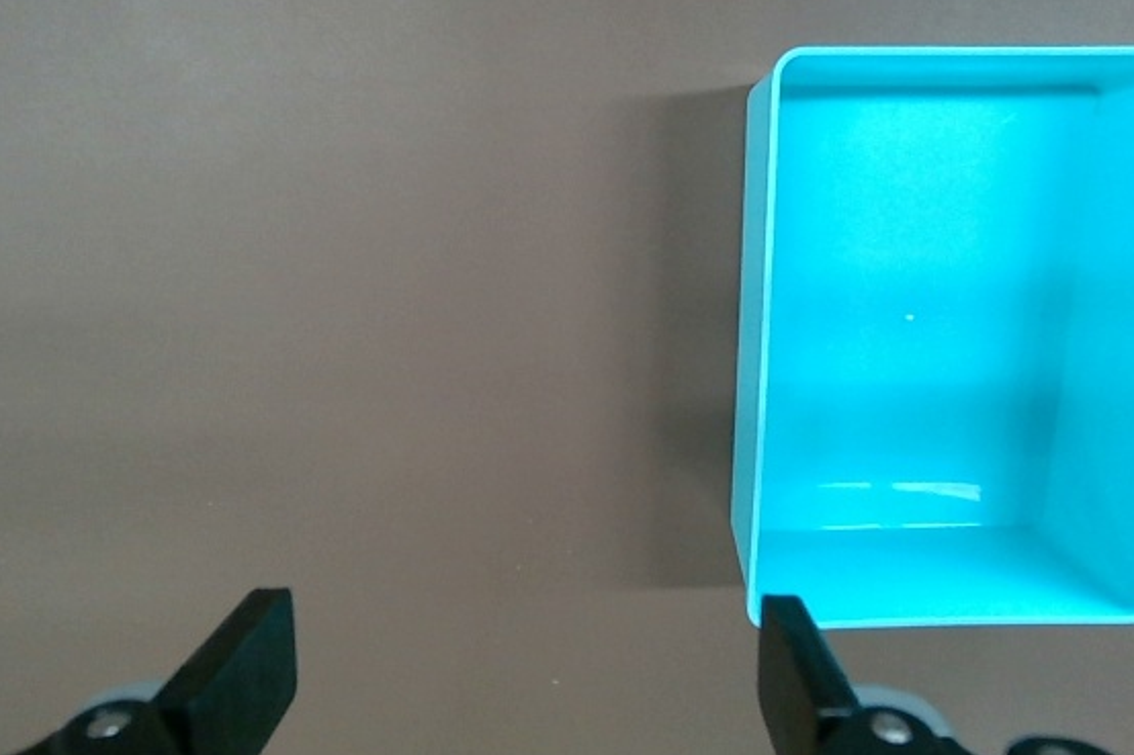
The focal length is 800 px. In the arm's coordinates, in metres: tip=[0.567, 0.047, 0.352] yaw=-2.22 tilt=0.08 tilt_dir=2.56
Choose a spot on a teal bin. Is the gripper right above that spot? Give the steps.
Teal bin: pixel (983, 250)
Going straight down, the gripper lands at: (561, 308)
Error right in the image ≈ 0.273 m
Error up in the image ≈ 0.036 m
Image right, in the arm's axes = (cos(yaw), sin(yaw)) = (cos(-2.22), sin(-2.22)) = (-0.605, -0.797)
Image up, in the arm's axes = (-sin(yaw), cos(yaw)) = (0.797, -0.605)
Move = error right × image right + error up × image up = 0.273 × (-0.605, -0.797) + 0.036 × (0.797, -0.605) = (-0.136, -0.239) m
Target = tip + move = (0.567, 0.047) + (-0.136, -0.239) = (0.431, -0.192) m
Length of the move = √((-0.136)² + (-0.239)²) = 0.275 m
Lined up (within 0.02 m)? 0.275 ≥ 0.02, so no
